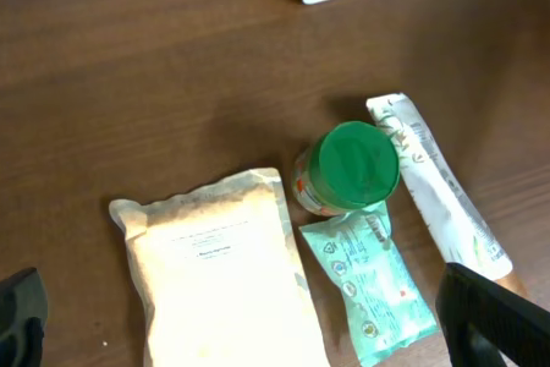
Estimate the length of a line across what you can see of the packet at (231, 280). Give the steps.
Actual span ≈ 13.3 cm
Opposite edges: (144, 301), (301, 265)
Span in the image = sqrt((301 - 144)^2 + (301 - 265)^2) = 161 px
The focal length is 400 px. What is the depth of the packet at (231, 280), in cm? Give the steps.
Distance from the camera = focal length * actual span / span in the image = 400 * 13.3 / 161 = 33.0 cm
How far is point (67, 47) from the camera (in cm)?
37.8
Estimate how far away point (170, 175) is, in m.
0.36
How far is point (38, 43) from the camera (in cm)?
37.5
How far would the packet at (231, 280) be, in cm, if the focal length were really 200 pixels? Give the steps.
Distance from the camera = focal length * actual span / span in the image = 200 * 13.3 / 161 = 16.5 cm
